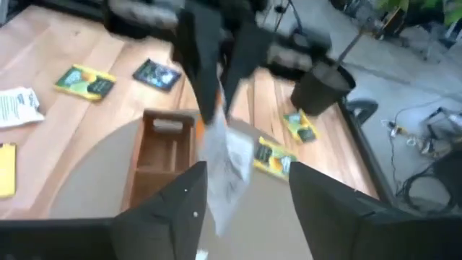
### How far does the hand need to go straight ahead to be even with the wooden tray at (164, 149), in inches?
8.8 inches or so.

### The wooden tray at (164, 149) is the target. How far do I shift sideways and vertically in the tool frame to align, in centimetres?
The gripper should go 10.8 centimetres to the left and 9.2 centimetres down.

